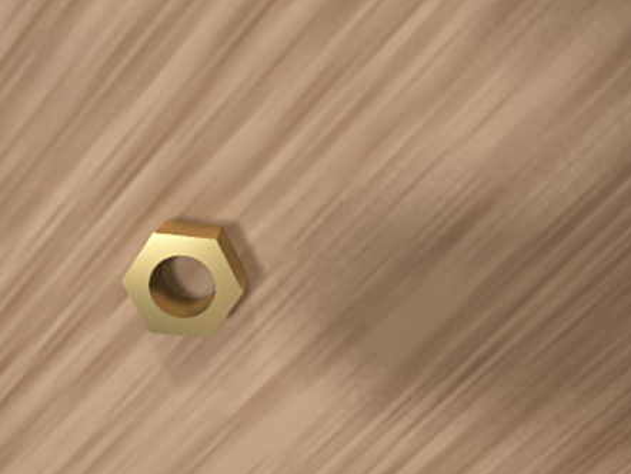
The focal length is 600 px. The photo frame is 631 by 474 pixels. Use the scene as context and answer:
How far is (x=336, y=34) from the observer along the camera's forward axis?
0.587 ft

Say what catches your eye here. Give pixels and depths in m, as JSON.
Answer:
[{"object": "nut", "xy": [172, 304], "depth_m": 0.190}]

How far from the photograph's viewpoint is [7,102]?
0.598 ft

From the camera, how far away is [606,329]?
0.673ft

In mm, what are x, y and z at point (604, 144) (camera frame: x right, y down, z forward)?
(90, -29, 189)

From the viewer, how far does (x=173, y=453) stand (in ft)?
0.707

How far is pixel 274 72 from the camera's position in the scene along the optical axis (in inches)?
7.14

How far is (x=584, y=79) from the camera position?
183 millimetres

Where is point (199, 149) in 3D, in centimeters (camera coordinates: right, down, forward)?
(-3.6, -2.7, 18.7)

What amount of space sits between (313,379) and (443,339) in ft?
0.155

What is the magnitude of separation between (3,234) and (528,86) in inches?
6.79

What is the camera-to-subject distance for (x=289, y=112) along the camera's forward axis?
18.5 centimetres

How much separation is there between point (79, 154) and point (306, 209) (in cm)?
7.3

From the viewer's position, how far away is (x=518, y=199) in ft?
0.633
